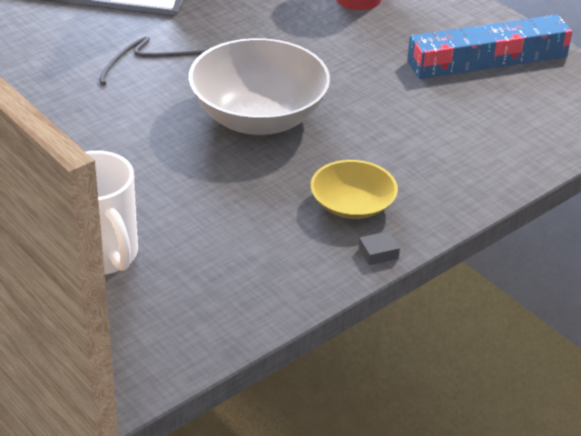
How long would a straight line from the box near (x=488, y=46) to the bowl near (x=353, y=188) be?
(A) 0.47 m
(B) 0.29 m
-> B
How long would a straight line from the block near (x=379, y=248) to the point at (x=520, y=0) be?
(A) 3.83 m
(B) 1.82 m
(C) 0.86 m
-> C
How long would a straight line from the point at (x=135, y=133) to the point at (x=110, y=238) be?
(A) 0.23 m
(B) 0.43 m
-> A
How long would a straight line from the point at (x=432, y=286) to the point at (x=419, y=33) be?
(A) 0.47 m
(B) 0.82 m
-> B
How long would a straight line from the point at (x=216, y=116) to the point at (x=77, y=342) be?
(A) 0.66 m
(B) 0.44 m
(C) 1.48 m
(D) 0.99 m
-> B
